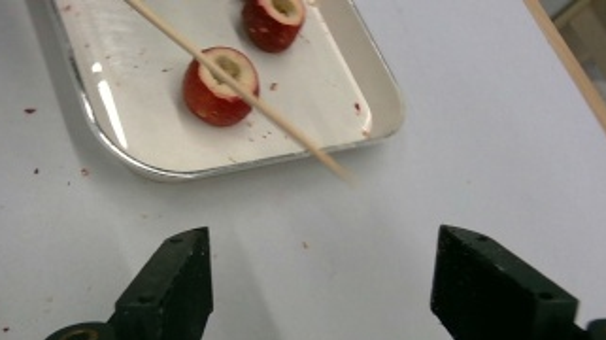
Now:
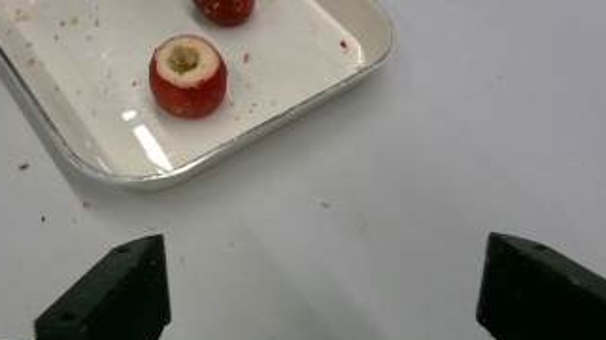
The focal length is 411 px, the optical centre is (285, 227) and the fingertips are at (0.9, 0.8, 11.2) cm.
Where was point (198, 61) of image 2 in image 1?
[238, 77]
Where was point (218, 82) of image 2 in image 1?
[249, 103]
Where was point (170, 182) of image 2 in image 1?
[177, 179]
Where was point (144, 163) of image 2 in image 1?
[155, 152]
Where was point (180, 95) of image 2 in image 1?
[211, 102]
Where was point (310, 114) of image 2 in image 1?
[314, 158]
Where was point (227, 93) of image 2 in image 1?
[250, 114]
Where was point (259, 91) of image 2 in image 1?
[276, 122]
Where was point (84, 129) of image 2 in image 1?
[105, 96]
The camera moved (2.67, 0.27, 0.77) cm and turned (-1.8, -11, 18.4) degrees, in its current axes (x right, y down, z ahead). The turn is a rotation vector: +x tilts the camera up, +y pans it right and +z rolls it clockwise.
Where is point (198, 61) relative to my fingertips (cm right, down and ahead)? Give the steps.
Match in image 1: (238, 77)
Lens distortion: small
With the camera's turn undone = (238, 77) rotated by (1.8, 11, -18.4) degrees = (269, 75)
Parallax in x = 269 - 198 = 71 px
Pixels from centre = 269 - 285 = -16 px
Depth = (focal length * move right - pixels from centre * move ahead) / parallax = (411 * 2.67 - (-16) * 0.77) / 71 = (1097.37 - (-12.32)) / 71 = 1109.69 / 71 = 15.6 cm
Right of the camera = (x - centre x) * depth / focal length = (198 - 285) * 15.6 / 411 = -3.3 cm
Down from the camera = (y - centre y) * depth / focal length = (61 - 227) * 15.6 / 411 = -6.3 cm
From the fingertips = (right, down, depth) - fingertips = (-3.3, -6.3, 15.6) - (0.9, 0.8, 11.2) = (-4.2, -7.1, 4.4) cm
If I closed now, would that point be between the fingertips? no
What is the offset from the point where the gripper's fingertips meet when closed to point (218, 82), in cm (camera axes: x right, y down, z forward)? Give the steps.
Match in image 1: (249, 103)
Lens distortion: small
With the camera's turn undone = (249, 103) rotated by (1.8, 11, -18.4) degrees = (287, 95)
Parallax in x = 287 - 218 = 69 px
Pixels from centre = 287 - 285 = 2 px
Depth = (focal length * move right - pixels from centre * move ahead) / parallax = (411 * 2.67 - 2 * 0.77) / 69 = (1097.37 - 1.54) / 69 = 1095.83 / 69 = 15.9 cm
Right of the camera = (x - centre x) * depth / focal length = (218 - 285) * 15.9 / 411 = -2.6 cm
Down from the camera = (y - centre y) * depth / focal length = (82 - 227) * 15.9 / 411 = -5.6 cm
From the fingertips = (right, down, depth) - fingertips = (-2.6, -5.6, 15.9) - (0.9, 0.8, 11.2) = (-3.5, -6.4, 4.7) cm
If I closed now, would that point be between the fingertips? no
